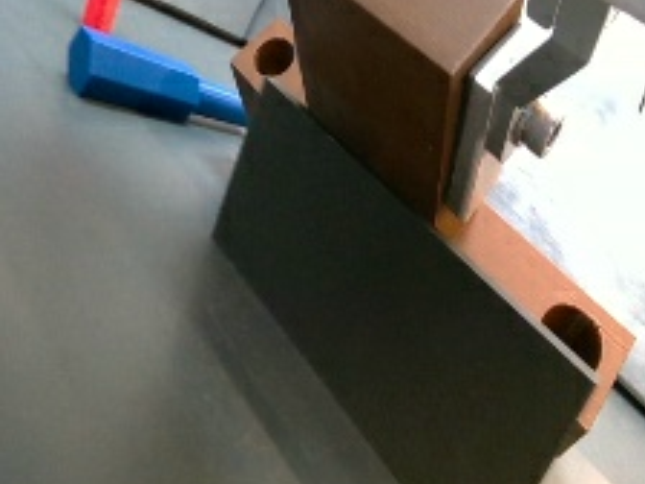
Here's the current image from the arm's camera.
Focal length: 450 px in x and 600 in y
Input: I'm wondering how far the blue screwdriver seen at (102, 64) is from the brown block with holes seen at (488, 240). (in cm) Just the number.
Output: 16.8
